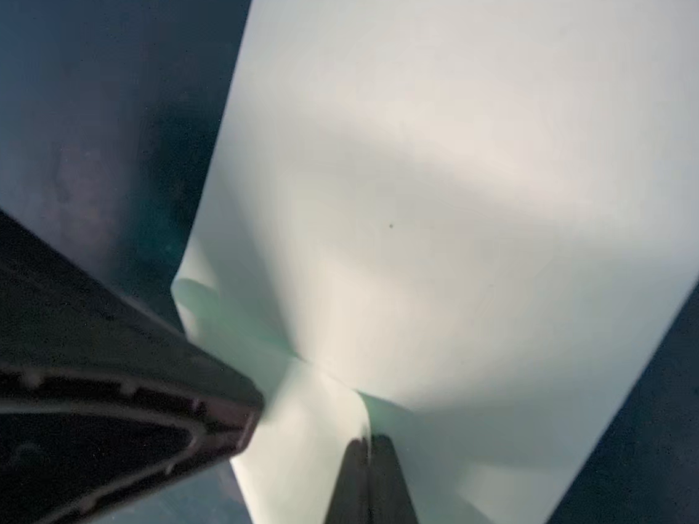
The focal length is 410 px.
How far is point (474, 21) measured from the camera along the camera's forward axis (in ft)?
0.243

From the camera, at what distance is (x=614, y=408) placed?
8.1 centimetres

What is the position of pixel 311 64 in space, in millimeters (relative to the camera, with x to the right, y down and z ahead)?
(-8, -40, 87)

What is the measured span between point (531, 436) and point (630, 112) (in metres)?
0.062

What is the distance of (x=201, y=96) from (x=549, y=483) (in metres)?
0.112

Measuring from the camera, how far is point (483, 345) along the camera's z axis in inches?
3.44

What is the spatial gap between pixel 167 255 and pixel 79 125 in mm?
42

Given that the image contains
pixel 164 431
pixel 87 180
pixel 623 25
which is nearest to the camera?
pixel 623 25

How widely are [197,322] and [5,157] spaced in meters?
0.078

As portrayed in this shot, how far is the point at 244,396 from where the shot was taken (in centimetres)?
9.3

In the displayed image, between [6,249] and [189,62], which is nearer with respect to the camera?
[6,249]

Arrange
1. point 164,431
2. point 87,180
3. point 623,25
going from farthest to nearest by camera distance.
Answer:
1. point 87,180
2. point 164,431
3. point 623,25

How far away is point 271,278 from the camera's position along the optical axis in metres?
0.102

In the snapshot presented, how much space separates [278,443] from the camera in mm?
110

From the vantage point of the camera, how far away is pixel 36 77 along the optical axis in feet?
0.376

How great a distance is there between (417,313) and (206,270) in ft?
0.180

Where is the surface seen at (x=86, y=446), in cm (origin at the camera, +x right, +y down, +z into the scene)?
(-5.0, 3.3, 8.3)

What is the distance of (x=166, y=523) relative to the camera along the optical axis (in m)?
0.131

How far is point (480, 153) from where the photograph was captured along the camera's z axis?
0.259 feet

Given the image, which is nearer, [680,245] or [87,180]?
[680,245]

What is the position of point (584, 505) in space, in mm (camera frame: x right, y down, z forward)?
(48, 46, 87)

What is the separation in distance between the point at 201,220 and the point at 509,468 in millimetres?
89
